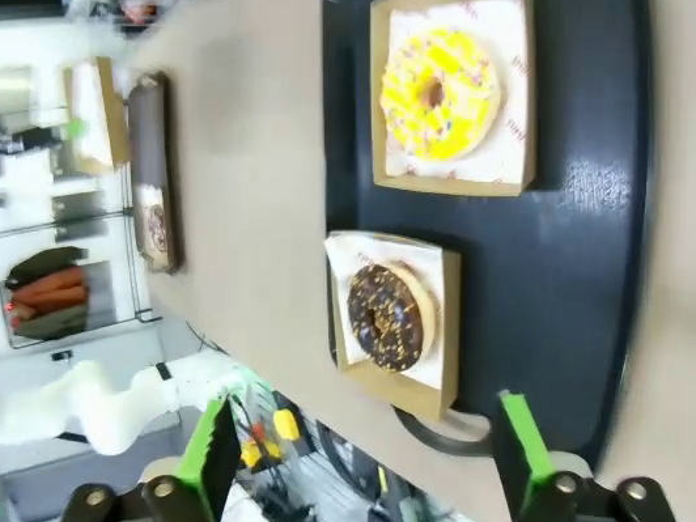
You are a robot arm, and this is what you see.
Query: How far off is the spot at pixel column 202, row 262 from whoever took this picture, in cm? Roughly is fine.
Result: 78 centimetres
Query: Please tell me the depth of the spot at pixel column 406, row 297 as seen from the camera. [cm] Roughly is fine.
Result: 37 centimetres
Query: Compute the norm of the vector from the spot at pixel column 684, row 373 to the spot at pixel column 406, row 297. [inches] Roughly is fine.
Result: 8 inches
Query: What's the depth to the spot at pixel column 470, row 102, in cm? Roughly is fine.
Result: 29 centimetres
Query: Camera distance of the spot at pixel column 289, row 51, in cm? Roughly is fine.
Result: 49 centimetres
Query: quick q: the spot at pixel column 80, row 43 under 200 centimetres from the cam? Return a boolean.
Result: False
